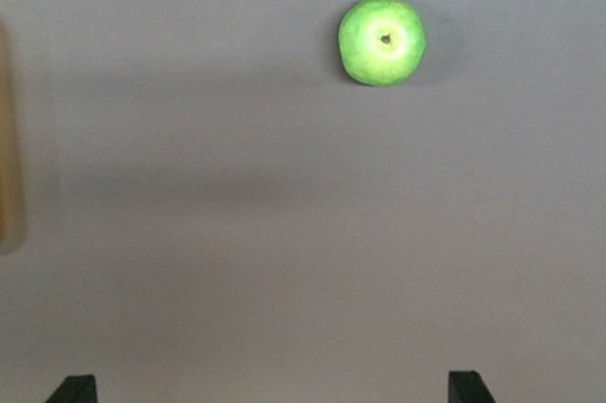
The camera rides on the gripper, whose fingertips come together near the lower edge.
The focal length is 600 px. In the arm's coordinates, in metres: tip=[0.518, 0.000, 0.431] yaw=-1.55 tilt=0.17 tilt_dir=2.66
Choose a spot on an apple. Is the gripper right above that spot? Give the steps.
Apple: at (382, 34)
Spot straight below the gripper: (333, 112)
Gap right in the picture ~ 0.043 m
Gap up in the picture ~ 0.076 m
Picture right, in the arm's axes = (cos(yaw), sin(yaw)) = (cos(-1.55), sin(-1.55)) = (0.021, -1.000)
Picture up, in the arm's axes = (-sin(yaw), cos(yaw)) = (1.000, 0.021)
Move = gap right * picture right + gap up * picture up = 0.043 * (0.021, -1.000) + 0.076 * (1.000, 0.021) = (0.077, -0.041) m
Target = tip + move = (0.518, 0.000) + (0.077, -0.041) = (0.595, -0.041) m
Distance to move = sqrt(0.077**2 + (-0.041)**2) = 0.087 m
Lined up (within 0.02 m)? 0.087 >= 0.02, so no
